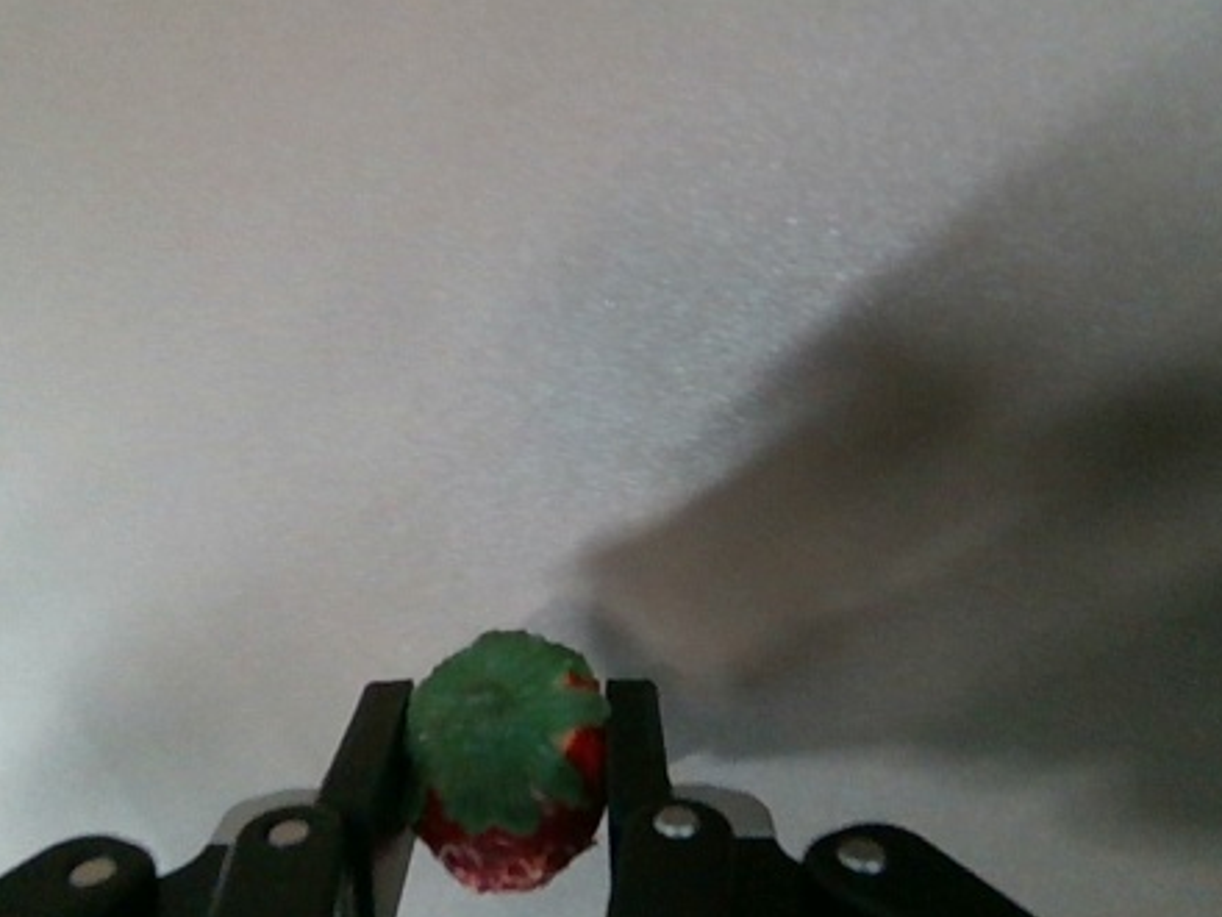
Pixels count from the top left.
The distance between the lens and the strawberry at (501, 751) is 130 mm.
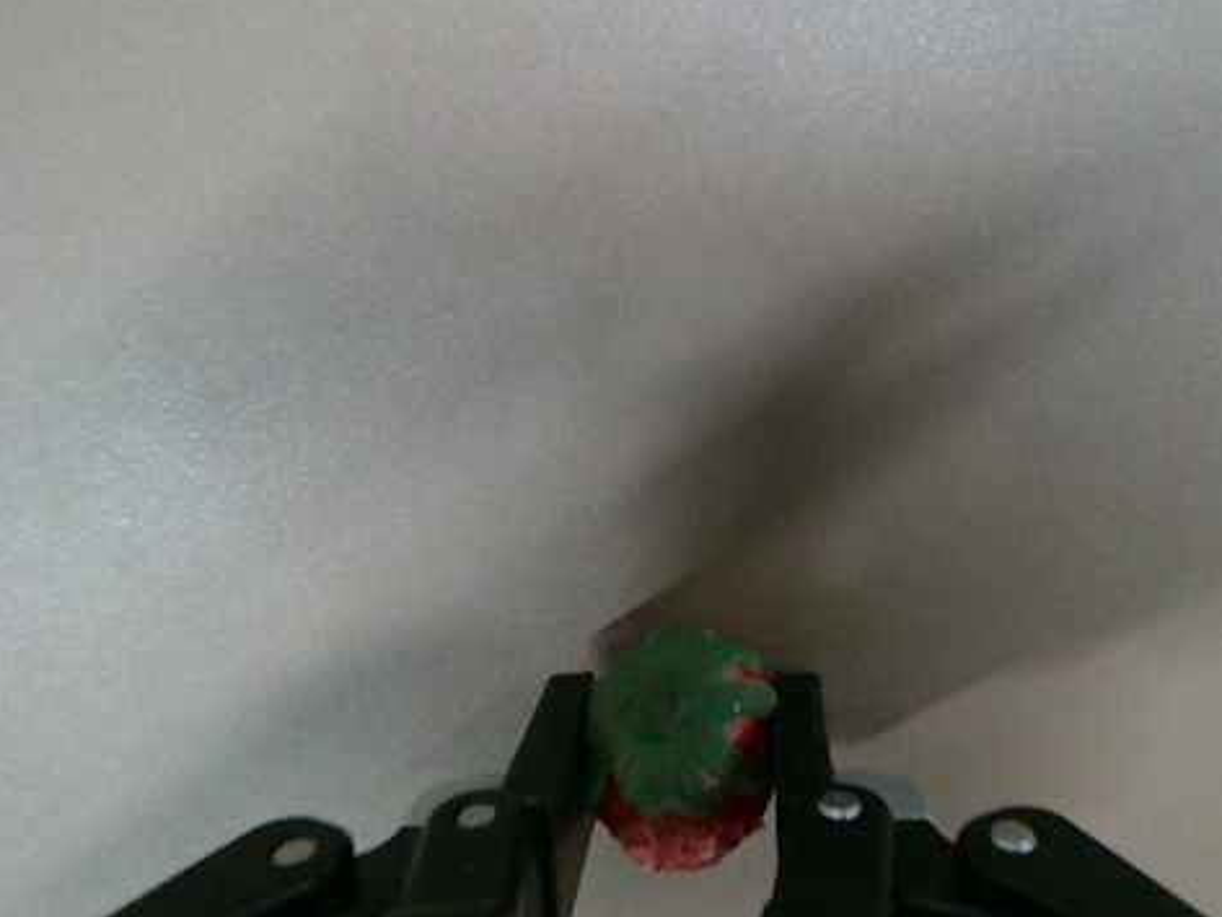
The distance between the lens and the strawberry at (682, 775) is 131 mm.
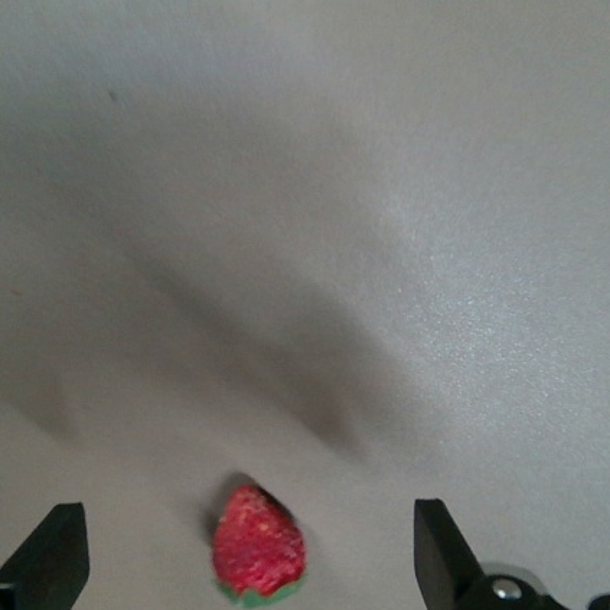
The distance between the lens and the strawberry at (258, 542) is 178 mm.
